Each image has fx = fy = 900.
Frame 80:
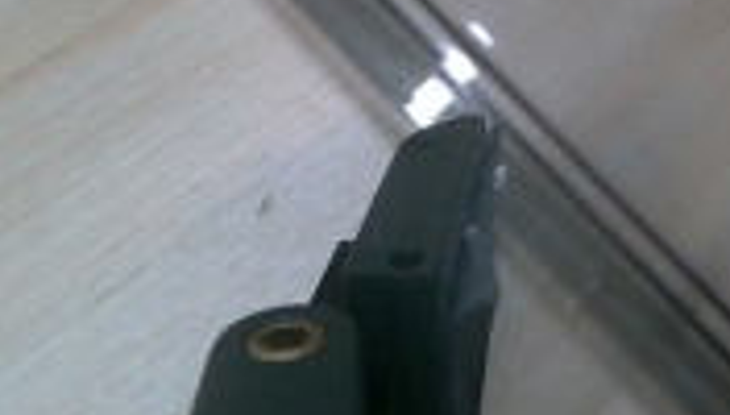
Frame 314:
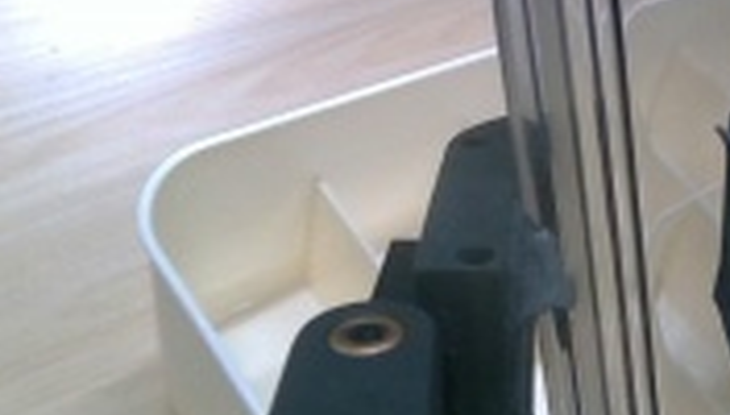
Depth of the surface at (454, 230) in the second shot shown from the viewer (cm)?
8 cm
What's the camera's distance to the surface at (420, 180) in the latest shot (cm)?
31 cm
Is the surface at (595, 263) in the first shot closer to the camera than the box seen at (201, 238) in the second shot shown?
yes
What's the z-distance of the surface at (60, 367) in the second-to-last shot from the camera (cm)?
11 cm
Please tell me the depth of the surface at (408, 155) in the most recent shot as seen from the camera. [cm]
30 cm
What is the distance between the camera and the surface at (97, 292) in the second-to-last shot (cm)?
11 cm
